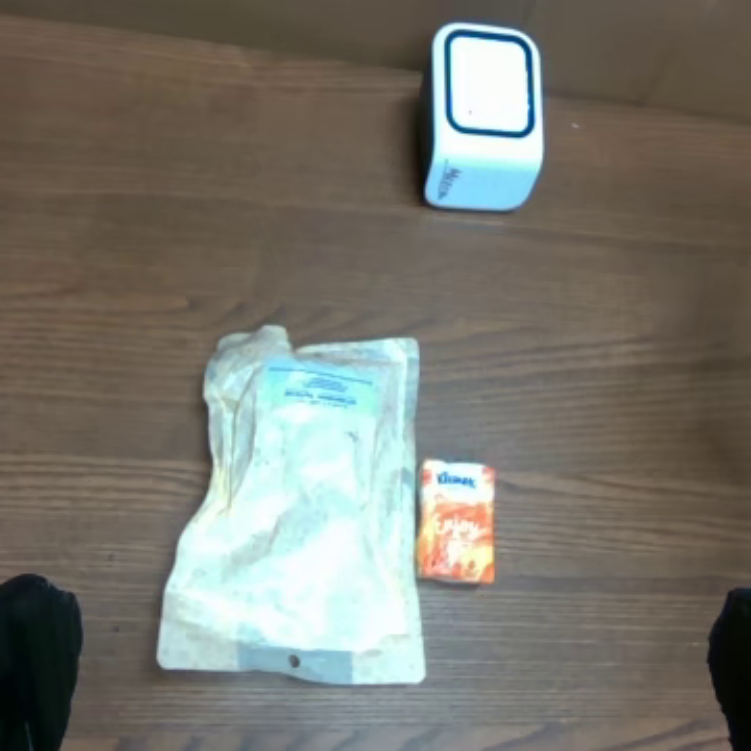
[request] Estimate the actual length of the packet at column 457, row 482. Use a full sentence.
[reply] The overall length of the packet at column 457, row 482 works out to 74 mm.
[request] What would you say the width of the packet at column 457, row 482 is? Use a full sentence.
[reply] The estimated width of the packet at column 457, row 482 is 48 mm.
[request] What's nearer the camera in this picture, the pale pouch at column 291, row 595 or the white barcode scanner at column 480, row 124? Use a full sentence.
[reply] From the camera's viewpoint, the closer of the pale pouch at column 291, row 595 and the white barcode scanner at column 480, row 124 is the pale pouch.
[request] Depth to the packet at column 457, row 482, please. Use a full sentence.
[reply] The range from the camera to the packet at column 457, row 482 is 444 mm.
